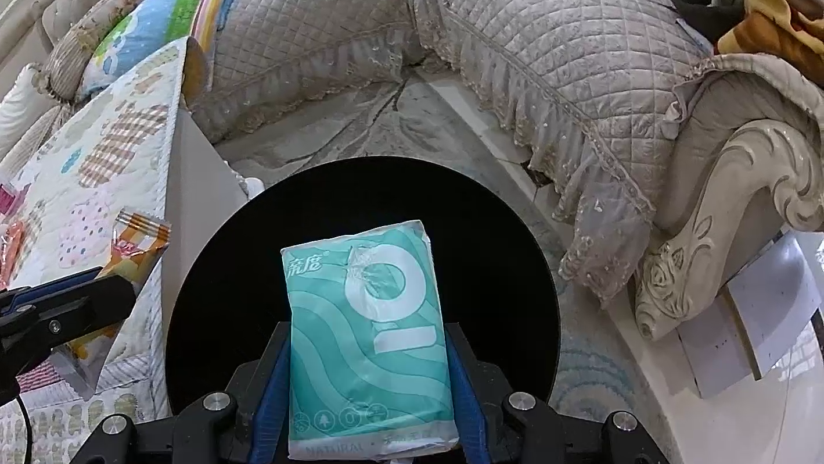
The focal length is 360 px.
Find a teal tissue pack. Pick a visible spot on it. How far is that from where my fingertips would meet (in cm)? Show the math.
Where the fingertips would meet: at (365, 341), depth ≈ 12.9 cm
Teal tissue pack: at (369, 341), depth ≈ 10.0 cm
Ahead = object depth - fingertip depth = 10.0 - 12.9 = -2.9 cm
Right of the fingertips ≈ 0.1 cm
Down from the fingertips ≈ -0.8 cm
Total distance = √(ahead² + right² + down²) = √((-2.9)² + 0.1² + (-0.8)²) = 3.0 cm
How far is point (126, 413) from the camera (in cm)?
14.2
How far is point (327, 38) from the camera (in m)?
0.90
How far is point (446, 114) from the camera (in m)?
0.90
